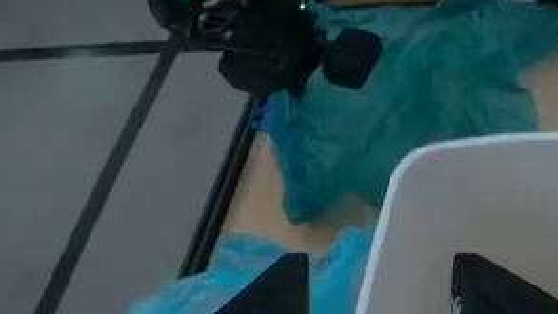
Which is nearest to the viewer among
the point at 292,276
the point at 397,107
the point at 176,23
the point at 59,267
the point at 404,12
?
the point at 292,276

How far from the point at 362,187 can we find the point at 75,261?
4.814 ft

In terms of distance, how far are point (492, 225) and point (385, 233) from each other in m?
0.085

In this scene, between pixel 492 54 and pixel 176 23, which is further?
pixel 492 54

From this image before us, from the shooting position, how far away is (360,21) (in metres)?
0.787

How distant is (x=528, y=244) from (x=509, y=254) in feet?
0.046

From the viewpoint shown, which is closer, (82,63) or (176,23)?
(176,23)

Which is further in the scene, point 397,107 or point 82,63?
point 82,63

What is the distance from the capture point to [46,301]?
1.835m

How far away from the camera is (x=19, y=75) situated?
2574 mm

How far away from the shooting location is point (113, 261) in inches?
72.20

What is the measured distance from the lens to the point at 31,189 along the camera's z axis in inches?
84.53

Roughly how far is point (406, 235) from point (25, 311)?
1.758m

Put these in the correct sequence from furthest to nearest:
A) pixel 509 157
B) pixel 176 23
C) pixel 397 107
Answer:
1. pixel 397 107
2. pixel 176 23
3. pixel 509 157

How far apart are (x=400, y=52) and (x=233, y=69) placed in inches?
9.69

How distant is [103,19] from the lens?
8.553 feet

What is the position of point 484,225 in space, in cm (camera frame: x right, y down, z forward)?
(12.3, 4.1, 35.8)

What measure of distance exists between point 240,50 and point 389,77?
22.6cm

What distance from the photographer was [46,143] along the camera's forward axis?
2.264 metres

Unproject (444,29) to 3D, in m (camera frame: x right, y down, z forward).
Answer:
(0.194, -0.149, 0.710)

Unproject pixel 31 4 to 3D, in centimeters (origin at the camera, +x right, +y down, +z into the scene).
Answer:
(-110.0, -68.0, 287.1)

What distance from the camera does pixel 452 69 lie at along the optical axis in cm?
67.2

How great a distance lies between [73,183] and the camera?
82.49 inches
